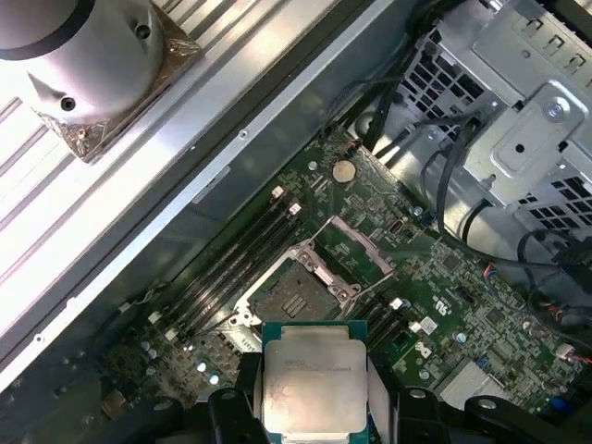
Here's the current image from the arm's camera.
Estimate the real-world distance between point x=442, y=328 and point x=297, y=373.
0.208 m

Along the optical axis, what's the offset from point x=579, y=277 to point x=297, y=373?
-0.110 m

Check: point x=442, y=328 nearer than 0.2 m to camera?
no

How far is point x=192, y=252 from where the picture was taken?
0.318 m

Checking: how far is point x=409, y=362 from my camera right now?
0.313 m

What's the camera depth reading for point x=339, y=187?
0.325 m

